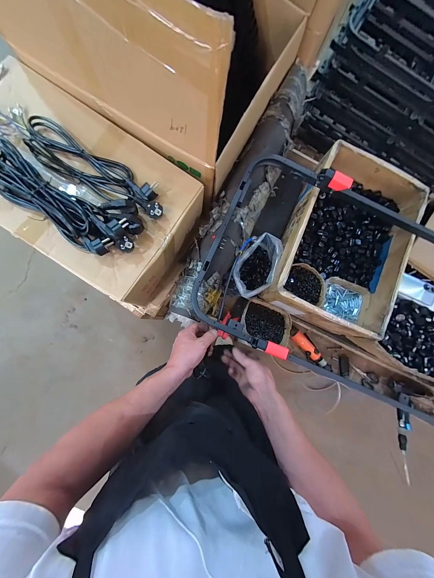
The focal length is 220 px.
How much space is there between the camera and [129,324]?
1369 mm

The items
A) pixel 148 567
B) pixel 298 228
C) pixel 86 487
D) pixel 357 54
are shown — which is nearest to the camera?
pixel 148 567

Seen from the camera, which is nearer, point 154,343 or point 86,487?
point 86,487

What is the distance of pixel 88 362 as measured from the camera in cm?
130.7

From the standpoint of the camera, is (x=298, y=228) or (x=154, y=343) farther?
(x=154, y=343)

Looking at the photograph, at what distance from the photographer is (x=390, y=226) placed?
0.78 metres

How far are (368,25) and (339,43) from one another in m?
0.51

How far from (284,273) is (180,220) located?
31.0 centimetres

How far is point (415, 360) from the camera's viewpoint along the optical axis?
722mm

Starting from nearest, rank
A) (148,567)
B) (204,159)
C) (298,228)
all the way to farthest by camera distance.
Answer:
(148,567) < (204,159) < (298,228)

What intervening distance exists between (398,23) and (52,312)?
246.3 cm

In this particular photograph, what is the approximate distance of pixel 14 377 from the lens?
47.42 inches

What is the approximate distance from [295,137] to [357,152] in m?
1.01

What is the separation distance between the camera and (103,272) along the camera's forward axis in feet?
1.62

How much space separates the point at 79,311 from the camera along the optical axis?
1.34 meters

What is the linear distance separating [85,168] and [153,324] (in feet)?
3.18

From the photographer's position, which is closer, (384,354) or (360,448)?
(384,354)

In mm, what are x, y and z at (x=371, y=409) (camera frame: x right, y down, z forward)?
(914, 712, 1299)

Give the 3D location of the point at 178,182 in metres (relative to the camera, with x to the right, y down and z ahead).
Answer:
(-0.094, -0.259, 0.547)

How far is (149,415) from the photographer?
0.41 meters

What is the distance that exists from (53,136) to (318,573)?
844 millimetres

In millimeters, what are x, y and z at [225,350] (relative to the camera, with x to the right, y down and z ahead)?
(22, 160, 577)

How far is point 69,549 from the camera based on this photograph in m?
0.20
